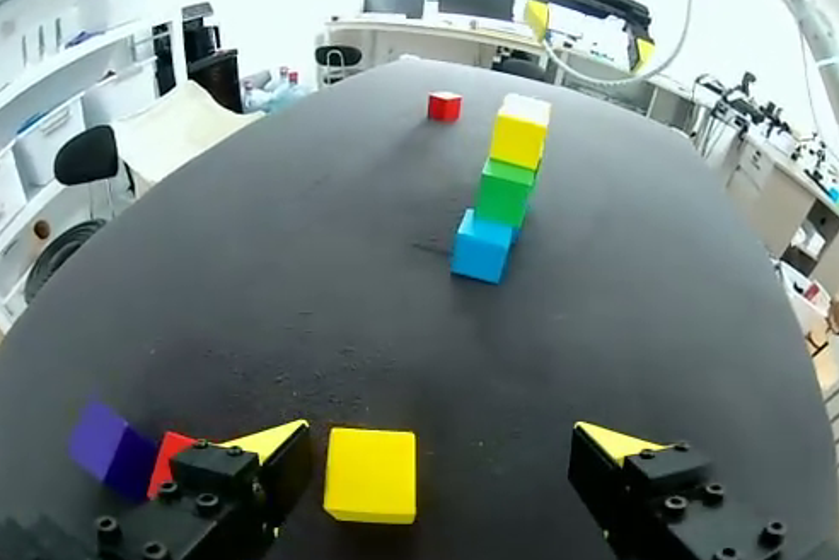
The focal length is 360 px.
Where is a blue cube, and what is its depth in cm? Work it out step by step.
Position in the image: (481, 246)
Opposite edges: (471, 278), (490, 221)
Size in pixels = √((490 − 471)² + (278 − 221)²) = 60 px
Real size ≈ 3.6 cm
Distance = focal length × real size / size in pixels = 360 × 3.6 / 60 = 21.6 cm
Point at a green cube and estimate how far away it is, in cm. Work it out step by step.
Position in the image: (503, 193)
Opposite edges: (480, 186), (527, 200)
Size in pixels = √((527 − 480)² + (200 − 186)²) = 49 px
Real size ≈ 2.9 cm
Distance = focal length × real size / size in pixels = 360 × 2.9 / 49 = 21.3 cm
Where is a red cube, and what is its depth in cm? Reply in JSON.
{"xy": [444, 108], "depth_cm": 39.9}
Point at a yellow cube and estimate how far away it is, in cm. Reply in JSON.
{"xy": [372, 463], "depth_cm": 11.3}
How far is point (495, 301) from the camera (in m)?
0.211
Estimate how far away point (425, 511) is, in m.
0.128
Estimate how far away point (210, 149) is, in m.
0.327
